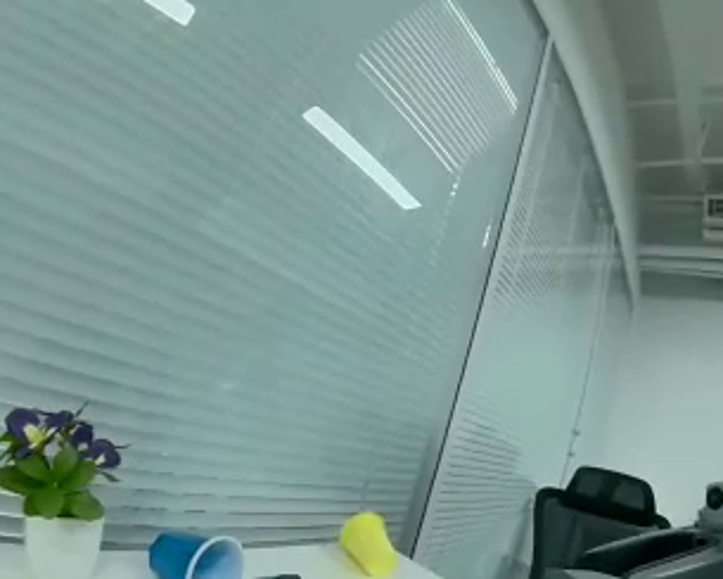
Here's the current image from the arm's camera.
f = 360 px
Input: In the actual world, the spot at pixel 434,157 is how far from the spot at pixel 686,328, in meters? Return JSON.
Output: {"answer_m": 2.71}
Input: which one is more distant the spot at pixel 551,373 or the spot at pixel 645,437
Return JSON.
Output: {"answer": "spot at pixel 645,437"}
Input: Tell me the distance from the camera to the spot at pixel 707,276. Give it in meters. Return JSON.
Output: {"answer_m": 1.95}
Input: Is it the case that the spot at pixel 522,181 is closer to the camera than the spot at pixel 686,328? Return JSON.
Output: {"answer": true}
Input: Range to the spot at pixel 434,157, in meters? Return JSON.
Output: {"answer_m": 0.69}
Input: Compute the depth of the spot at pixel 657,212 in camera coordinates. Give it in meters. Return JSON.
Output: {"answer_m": 2.31}
